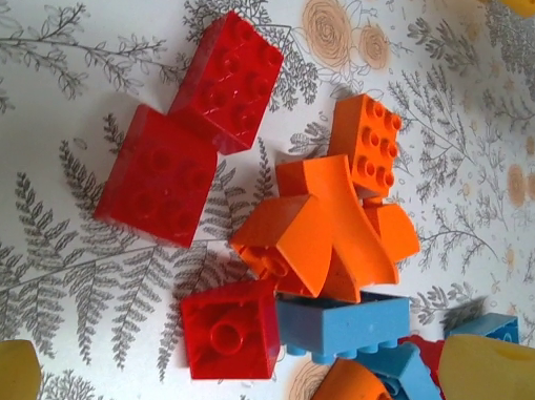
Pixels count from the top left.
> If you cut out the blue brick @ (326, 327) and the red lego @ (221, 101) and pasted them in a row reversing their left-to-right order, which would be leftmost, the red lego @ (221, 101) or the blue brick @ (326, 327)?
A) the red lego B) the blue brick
B)
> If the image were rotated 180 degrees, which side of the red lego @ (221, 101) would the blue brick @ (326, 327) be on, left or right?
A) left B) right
A)
